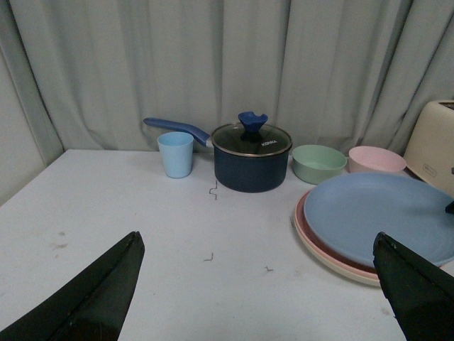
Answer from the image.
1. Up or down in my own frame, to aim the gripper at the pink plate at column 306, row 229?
down
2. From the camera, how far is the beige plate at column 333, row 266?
38.8 centimeters
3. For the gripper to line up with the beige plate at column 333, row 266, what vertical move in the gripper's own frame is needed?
down: 23.4 centimeters
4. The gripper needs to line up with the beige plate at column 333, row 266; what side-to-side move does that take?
right: 13.9 centimeters
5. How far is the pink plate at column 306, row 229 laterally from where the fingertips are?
right: 12.1 centimeters
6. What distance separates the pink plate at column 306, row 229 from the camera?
45.8 centimeters
